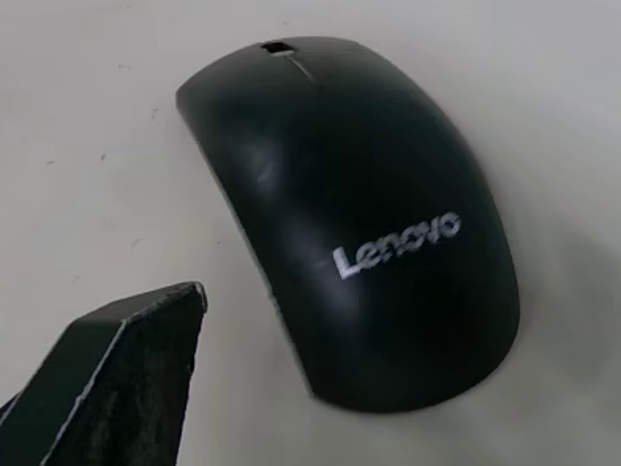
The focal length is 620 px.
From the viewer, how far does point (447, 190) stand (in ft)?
0.425

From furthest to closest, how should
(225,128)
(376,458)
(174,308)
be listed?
(225,128) → (376,458) → (174,308)

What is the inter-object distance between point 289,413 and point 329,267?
31mm

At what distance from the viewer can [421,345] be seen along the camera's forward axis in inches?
4.67

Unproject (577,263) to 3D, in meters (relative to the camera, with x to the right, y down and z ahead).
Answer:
(0.063, 0.007, 0.143)

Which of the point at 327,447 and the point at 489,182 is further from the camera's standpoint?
the point at 489,182

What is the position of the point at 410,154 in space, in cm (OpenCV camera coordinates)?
(2.1, -1.7, 13.4)

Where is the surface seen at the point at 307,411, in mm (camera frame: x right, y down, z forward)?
(-1, 37, 127)

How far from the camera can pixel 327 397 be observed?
123mm

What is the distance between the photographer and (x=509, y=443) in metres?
0.119

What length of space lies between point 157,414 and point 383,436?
5.8 cm

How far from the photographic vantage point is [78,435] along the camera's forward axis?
0.202ft

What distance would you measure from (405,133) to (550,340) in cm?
5.6

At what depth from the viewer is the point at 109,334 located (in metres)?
0.071

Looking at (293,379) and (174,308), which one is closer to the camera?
(174,308)

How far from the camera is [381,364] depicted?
0.389ft

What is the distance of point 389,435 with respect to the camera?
0.403ft

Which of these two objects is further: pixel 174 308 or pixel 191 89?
pixel 191 89

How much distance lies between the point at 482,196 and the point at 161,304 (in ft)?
0.255

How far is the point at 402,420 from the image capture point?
0.125 meters

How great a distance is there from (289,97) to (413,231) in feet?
0.153

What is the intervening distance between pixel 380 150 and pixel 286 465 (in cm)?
6.7

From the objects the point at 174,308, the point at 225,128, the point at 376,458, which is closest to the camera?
the point at 174,308
